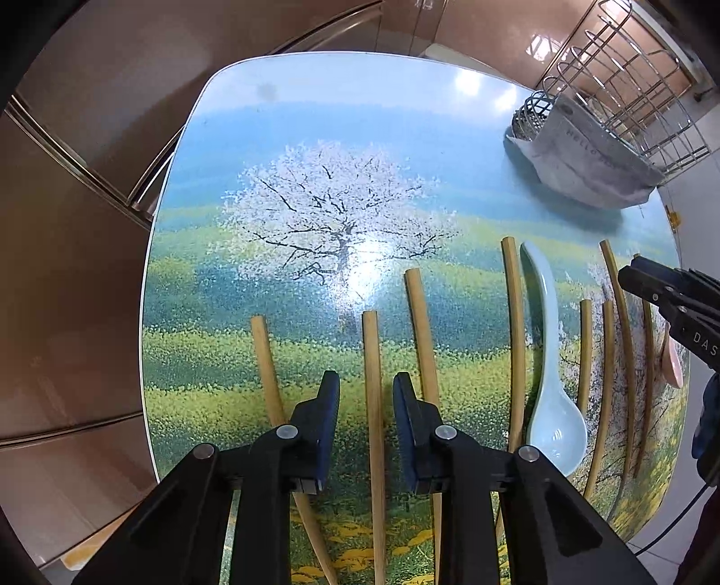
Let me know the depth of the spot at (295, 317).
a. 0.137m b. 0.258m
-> a. 0.137m
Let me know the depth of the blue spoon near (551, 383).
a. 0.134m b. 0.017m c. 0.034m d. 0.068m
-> a. 0.134m
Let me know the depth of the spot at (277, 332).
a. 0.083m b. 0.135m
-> b. 0.135m
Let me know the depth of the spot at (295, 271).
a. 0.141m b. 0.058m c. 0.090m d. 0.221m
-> a. 0.141m
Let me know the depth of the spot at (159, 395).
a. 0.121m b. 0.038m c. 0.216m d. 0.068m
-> a. 0.121m
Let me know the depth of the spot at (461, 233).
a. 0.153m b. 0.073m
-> a. 0.153m
